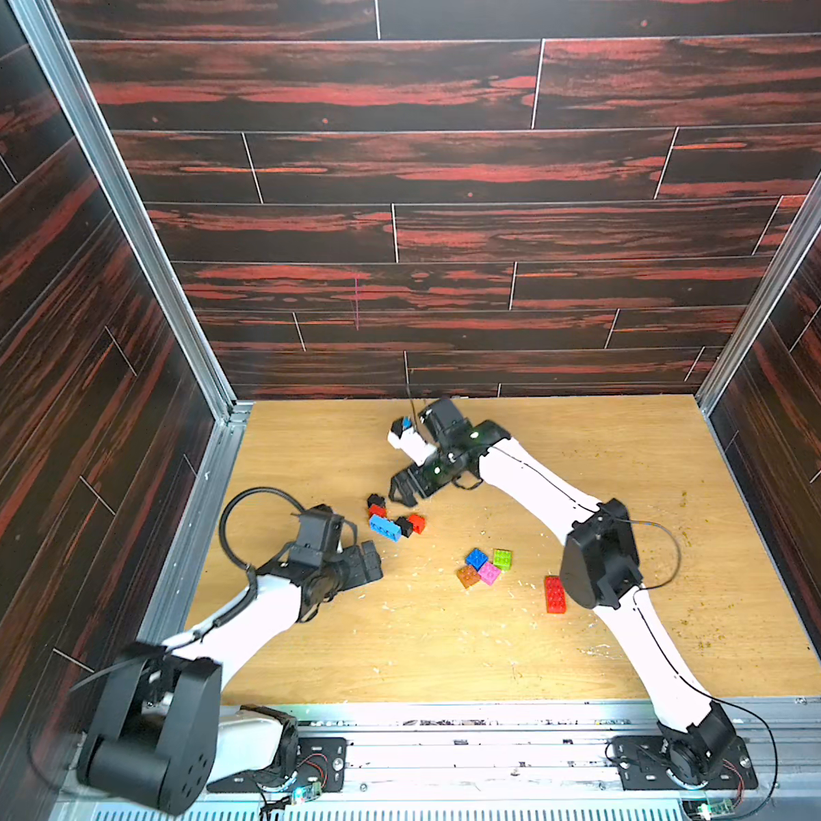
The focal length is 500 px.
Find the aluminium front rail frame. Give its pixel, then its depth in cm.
(553, 761), 76.4 cm
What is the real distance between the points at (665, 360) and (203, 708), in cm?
111.6
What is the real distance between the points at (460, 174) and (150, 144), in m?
0.493
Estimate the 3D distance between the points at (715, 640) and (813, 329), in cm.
57.9
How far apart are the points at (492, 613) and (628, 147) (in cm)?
80.8
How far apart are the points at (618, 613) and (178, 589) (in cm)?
79.5
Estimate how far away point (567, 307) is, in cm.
103.2
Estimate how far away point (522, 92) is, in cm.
73.6
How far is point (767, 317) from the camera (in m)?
1.027
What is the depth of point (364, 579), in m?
0.812
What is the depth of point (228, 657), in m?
0.487
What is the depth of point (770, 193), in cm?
86.4
